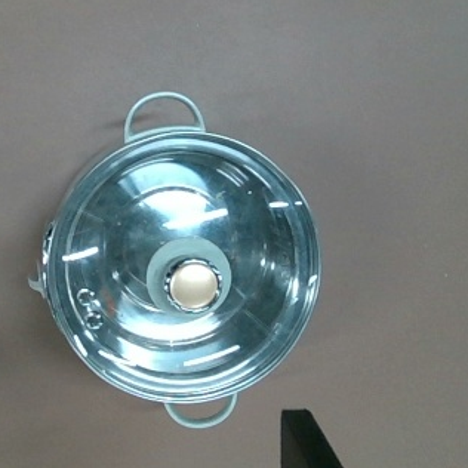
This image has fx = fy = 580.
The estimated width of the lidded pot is 9.5 inches.
